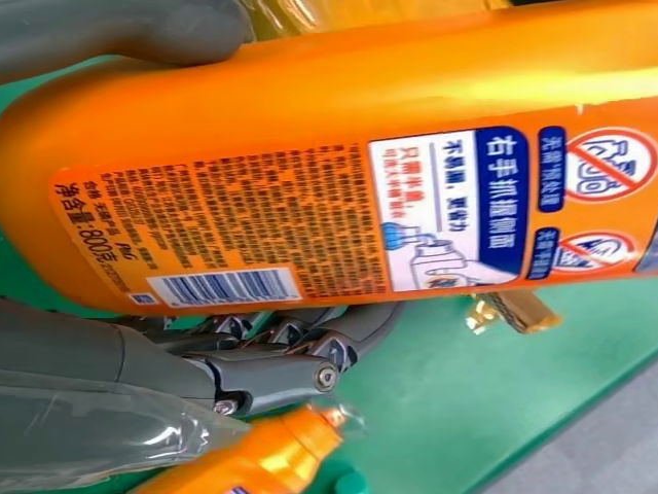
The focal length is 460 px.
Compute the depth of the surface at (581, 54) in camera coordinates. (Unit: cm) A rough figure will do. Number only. 8
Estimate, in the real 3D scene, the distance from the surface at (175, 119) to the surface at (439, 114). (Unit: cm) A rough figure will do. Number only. 5
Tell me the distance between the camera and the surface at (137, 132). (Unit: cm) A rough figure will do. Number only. 9
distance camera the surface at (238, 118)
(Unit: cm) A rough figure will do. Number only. 9
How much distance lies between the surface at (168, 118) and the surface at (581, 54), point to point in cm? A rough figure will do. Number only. 7
